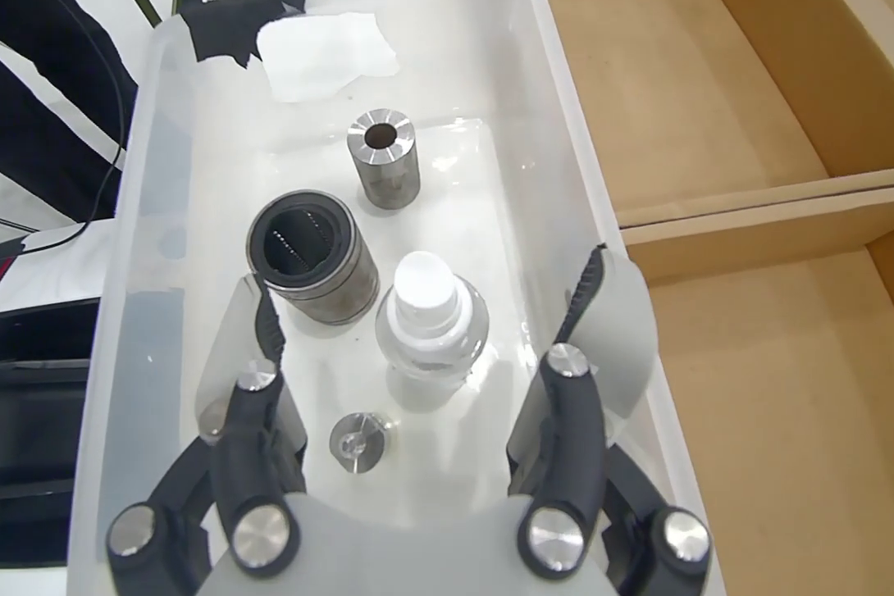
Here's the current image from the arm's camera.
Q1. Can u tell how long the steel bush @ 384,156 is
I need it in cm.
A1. 6.1 cm.

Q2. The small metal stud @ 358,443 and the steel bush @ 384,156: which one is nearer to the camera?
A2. The small metal stud.

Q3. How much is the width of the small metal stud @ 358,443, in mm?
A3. 24 mm.

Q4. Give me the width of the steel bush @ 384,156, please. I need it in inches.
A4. 1.4 in.

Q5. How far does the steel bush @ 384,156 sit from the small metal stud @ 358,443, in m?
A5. 0.142 m.

